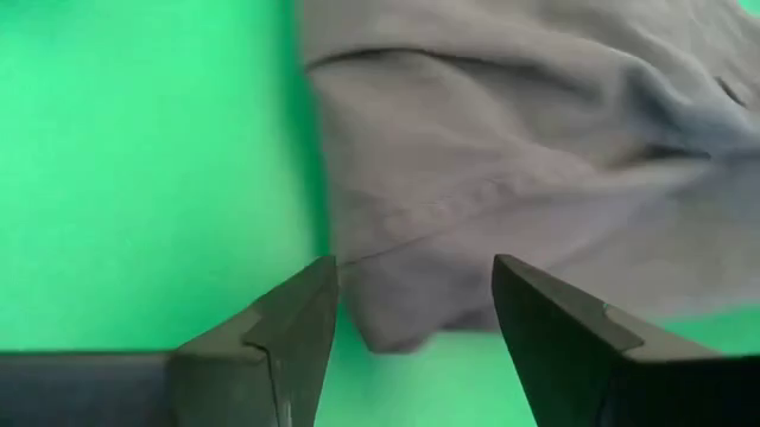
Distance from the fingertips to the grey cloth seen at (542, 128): 3 inches.
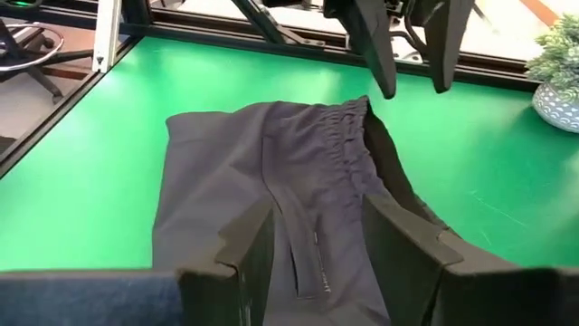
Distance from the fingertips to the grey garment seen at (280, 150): 7 inches.
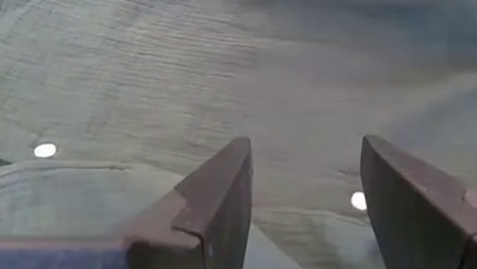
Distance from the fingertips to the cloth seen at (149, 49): 9 inches.
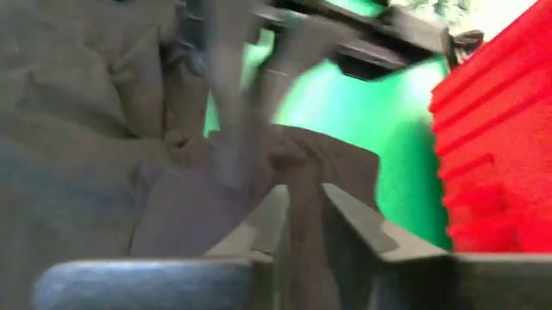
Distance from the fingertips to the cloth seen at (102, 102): 9 inches.
